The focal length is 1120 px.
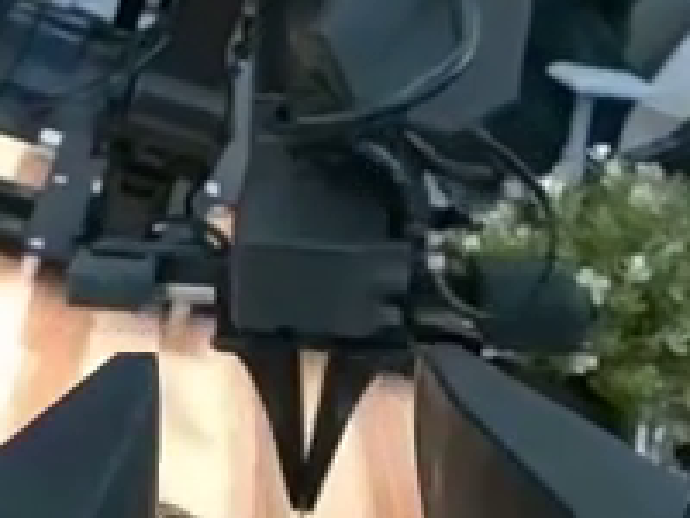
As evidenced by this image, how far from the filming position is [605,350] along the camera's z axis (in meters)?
0.672

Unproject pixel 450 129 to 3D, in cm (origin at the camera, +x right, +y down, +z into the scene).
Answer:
(3.0, -3.9, 33.7)

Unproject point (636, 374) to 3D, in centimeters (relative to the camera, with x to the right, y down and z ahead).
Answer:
(16.4, 6.5, 67.1)

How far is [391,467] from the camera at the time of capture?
2.352 feet

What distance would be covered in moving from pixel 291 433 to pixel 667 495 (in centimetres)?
35.7

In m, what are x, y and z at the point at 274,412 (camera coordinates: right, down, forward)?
(-0.028, 0.058, 0.426)

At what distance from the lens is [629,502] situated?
77 millimetres

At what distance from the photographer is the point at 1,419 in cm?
60.1

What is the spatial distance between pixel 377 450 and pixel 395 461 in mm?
13

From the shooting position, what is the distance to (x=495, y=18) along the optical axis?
0.338 metres

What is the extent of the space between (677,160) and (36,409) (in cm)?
44.0

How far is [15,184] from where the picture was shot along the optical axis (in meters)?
0.797

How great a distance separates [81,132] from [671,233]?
451 millimetres

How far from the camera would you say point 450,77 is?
33.1 cm

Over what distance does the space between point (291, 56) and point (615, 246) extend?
13.53 inches

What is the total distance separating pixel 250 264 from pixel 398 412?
0.429 meters

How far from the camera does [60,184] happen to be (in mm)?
799

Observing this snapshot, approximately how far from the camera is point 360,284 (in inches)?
14.78
